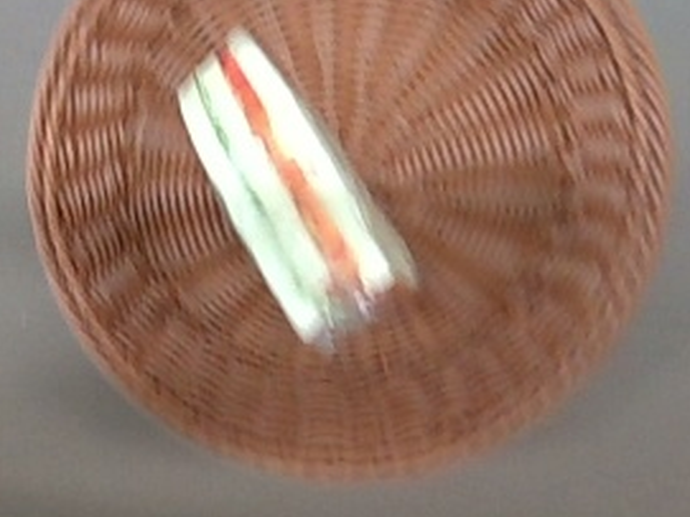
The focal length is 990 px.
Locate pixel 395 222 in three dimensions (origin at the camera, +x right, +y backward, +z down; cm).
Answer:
(2.5, -50.4, -1.7)

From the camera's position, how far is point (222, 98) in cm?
45.5

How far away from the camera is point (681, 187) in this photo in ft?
1.690

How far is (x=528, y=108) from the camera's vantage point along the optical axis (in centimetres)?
49.2

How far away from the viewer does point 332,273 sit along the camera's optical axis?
1.307 feet

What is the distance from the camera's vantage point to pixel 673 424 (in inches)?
21.53

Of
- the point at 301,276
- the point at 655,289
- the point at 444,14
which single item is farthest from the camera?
the point at 655,289

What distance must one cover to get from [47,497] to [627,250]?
0.348 metres

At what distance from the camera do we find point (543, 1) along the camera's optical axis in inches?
18.07

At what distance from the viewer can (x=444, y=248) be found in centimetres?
50.8

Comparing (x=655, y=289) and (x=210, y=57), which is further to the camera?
(x=655, y=289)

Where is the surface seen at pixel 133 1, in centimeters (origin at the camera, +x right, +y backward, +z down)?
(-9.6, -45.2, -11.6)

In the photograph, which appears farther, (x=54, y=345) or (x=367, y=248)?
(x=54, y=345)

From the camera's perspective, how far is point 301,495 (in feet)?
1.830

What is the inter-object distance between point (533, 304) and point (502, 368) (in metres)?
0.035

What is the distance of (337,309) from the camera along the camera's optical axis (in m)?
0.396

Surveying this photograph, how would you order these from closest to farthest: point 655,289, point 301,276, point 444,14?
point 301,276 < point 444,14 < point 655,289

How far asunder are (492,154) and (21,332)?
269mm

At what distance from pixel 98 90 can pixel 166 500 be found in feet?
0.783

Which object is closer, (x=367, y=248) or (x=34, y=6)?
(x=367, y=248)

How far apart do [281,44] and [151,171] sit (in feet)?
0.296

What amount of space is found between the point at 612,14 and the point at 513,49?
0.059 m

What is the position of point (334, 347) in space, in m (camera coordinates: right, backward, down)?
(-0.006, -0.520, 0.048)
